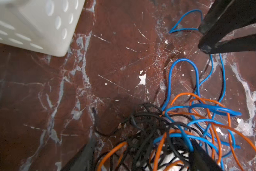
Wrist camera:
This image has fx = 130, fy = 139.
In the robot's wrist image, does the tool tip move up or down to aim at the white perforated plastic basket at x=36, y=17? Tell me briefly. Direction: up.
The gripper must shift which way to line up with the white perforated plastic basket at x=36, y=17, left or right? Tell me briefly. Left for the white perforated plastic basket at x=36, y=17.
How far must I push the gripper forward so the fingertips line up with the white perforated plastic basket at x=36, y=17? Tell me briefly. Roughly 1.6 centimeters ahead of the tips.
